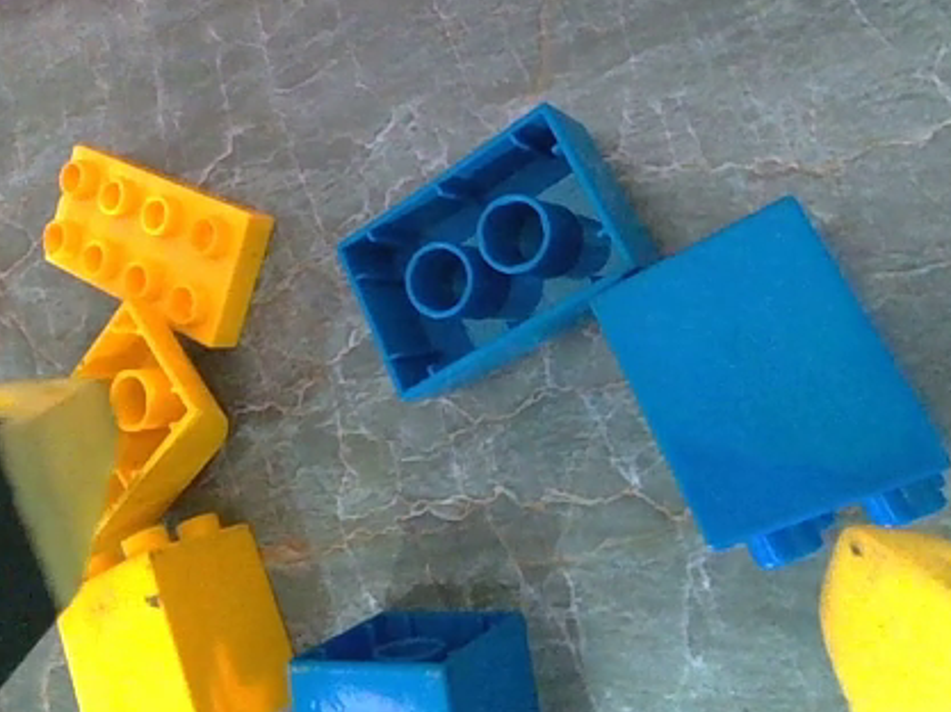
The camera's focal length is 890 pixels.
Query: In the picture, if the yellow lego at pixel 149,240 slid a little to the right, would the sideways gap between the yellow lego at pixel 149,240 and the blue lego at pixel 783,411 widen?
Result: no
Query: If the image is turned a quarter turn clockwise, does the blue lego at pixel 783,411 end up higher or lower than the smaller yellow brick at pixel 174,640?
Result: lower
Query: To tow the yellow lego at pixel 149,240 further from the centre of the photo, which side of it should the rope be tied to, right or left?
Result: left
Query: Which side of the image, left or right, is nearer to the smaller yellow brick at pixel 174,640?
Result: left
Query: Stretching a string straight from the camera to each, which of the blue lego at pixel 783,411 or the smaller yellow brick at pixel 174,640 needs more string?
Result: the smaller yellow brick
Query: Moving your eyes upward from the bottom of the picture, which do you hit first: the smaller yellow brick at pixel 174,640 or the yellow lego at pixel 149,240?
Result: the smaller yellow brick
